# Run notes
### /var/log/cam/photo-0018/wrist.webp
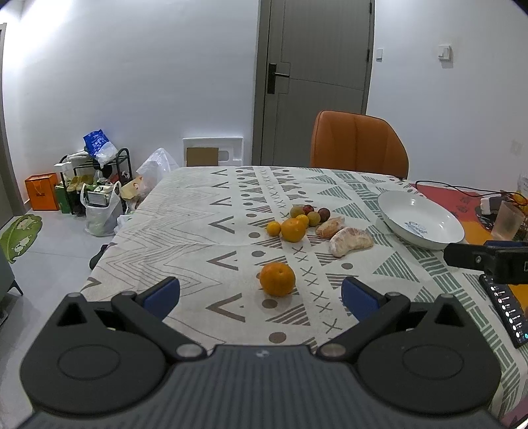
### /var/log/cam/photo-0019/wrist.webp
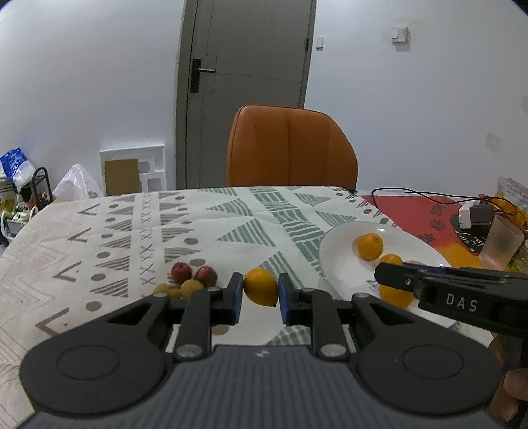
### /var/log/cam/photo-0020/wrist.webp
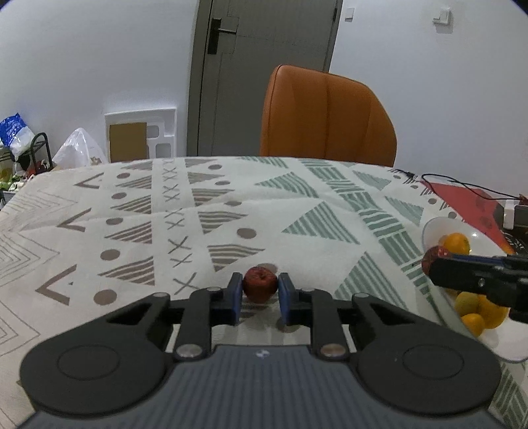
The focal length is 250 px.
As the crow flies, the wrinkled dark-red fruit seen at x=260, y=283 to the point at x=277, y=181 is 19.3 cm.
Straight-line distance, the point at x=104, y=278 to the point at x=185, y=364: 14.8 cm.
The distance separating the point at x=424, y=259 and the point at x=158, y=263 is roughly 19.9 cm.
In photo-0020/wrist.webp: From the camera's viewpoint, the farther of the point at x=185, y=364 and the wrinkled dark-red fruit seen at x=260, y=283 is the wrinkled dark-red fruit seen at x=260, y=283.
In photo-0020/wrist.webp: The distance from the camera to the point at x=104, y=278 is 15.8 cm.
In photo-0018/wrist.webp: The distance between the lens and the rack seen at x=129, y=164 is 176.1 cm.
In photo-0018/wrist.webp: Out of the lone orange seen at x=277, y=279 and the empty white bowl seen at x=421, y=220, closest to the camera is the lone orange.
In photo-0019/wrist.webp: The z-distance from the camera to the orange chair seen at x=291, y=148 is 79.2 cm.
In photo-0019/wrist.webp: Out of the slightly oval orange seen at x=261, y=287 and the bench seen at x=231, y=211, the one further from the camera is the bench.
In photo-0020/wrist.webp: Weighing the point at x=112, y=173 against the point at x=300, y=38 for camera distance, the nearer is the point at x=112, y=173.
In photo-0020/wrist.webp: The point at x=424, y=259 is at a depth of 14.1 cm.
